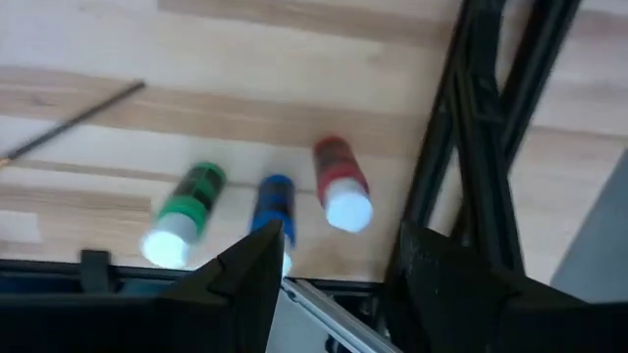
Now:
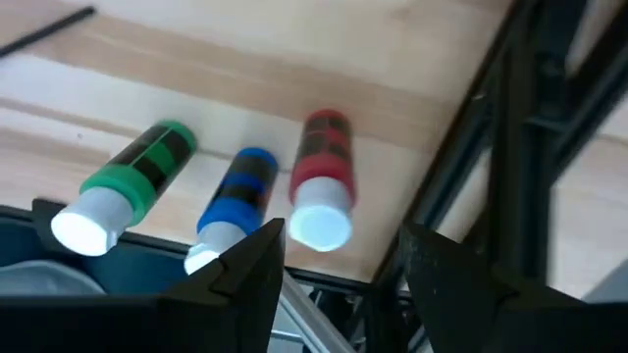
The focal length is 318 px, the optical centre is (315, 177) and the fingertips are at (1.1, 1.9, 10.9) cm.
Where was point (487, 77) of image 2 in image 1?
[444, 95]
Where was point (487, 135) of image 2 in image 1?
[452, 141]
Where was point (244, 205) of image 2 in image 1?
[281, 215]
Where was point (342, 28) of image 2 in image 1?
[334, 74]
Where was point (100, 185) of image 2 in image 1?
[173, 211]
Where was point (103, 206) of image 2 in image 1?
[180, 225]
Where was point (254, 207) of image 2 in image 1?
[289, 216]
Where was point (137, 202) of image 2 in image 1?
[199, 222]
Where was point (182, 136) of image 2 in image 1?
[216, 173]
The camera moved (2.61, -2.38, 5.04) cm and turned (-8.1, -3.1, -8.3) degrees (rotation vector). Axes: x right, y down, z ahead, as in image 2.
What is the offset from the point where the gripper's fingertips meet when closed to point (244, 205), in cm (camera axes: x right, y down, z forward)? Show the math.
Same point in image 1: (281, 215)
Lens distortion: small
With the camera's turn undone = (281, 215) rotated by (8.1, 3.1, 8.3) degrees = (297, 166)
Parallax in x = 297 - 244 = 53 px
Pixels from centre = 297 - 315 = -18 px
Depth = (focal length · move right - pixels from centre · move ahead) / parallax = (318 · 2.61 - (-18) · 5.04) / 53 = (829.98 - (-90.72)) / 53 = 920.7 / 53 = 17.4 cm
Right of the camera = (x - centre x) · depth / focal length = (244 - 315) · 17.4 / 318 = -3.9 cm
Down from the camera = (y - centre y) · depth / focal length = (205 - 177) · 17.4 / 318 = 1.5 cm
From the fingertips = (right, down, depth) - fingertips = (-3.9, 1.5, 17.4) - (1.1, 1.9, 10.9) = (-5.0, -0.4, 6.5) cm
Between the fingers? no
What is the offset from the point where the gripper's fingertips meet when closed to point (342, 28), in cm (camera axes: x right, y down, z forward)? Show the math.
Same point in image 1: (334, 74)
Lens distortion: small
With the camera's turn undone = (334, 74) rotated by (8.1, 3.1, 8.3) degrees = (372, 26)
Parallax in x = 372 - 342 = 30 px
Pixels from centre = 372 - 315 = 57 px
Depth = (focal length · move right - pixels from centre · move ahead) / parallax = (318 · 2.61 - 57 · 5.04) / 30 = (829.98 - 287.28) / 30 = 542.7 / 30 = 18.1 cm
Right of the camera = (x - centre x) · depth / focal length = (342 - 315) · 18.1 / 318 = 1.5 cm
Down from the camera = (y - centre y) · depth / focal length = (28 - 177) · 18.1 / 318 = -8.5 cm
From the fingertips = (right, down, depth) - fingertips = (1.5, -8.5, 18.1) - (1.1, 1.9, 10.9) = (0.4, -10.4, 7.2) cm
Between the fingers? no
